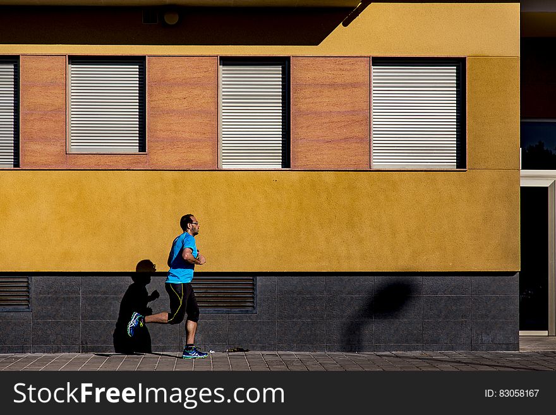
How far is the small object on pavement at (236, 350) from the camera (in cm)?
1145.3
